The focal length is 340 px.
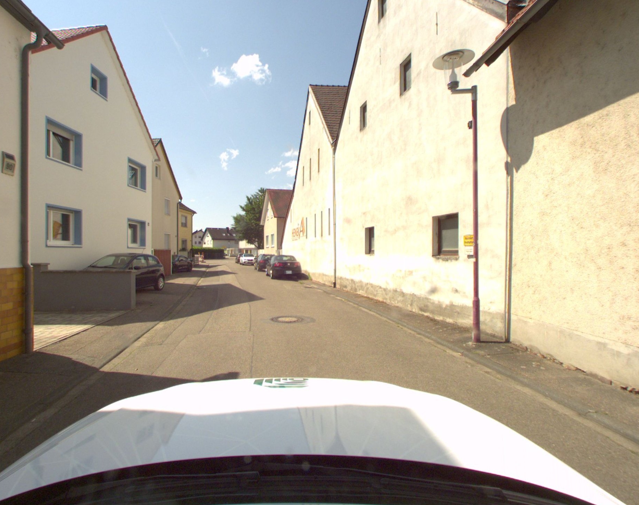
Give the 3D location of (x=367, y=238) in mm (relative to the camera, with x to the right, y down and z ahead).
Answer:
(1567, -495, 11913)

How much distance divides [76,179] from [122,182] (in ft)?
9.79

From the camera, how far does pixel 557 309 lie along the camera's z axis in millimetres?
5185

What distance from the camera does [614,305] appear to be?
440cm

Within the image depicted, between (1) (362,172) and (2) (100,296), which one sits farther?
(1) (362,172)

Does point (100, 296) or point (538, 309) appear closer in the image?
point (538, 309)

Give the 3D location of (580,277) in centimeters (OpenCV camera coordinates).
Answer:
(331, 32, 485)

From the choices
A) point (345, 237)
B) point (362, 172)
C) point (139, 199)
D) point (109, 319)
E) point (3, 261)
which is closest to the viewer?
point (3, 261)

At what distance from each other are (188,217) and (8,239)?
127ft

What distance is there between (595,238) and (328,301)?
22.4 ft

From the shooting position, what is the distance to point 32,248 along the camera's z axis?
4.72m

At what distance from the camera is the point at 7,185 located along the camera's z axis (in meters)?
4.25

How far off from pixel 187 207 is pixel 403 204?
37.7 metres

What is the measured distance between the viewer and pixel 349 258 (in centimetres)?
1327

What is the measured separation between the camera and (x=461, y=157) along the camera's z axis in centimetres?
731

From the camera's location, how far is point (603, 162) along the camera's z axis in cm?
453

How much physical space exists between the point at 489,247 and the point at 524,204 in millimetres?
1035

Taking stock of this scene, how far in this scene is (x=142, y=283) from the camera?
452 inches

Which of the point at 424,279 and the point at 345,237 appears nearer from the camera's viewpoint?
the point at 424,279

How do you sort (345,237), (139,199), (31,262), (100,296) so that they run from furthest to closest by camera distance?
1. (139,199)
2. (345,237)
3. (100,296)
4. (31,262)

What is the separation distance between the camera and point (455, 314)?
7436 mm

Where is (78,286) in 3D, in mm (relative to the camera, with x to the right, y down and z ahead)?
(-6543, 922, 8332)

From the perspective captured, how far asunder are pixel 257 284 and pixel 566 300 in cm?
1235
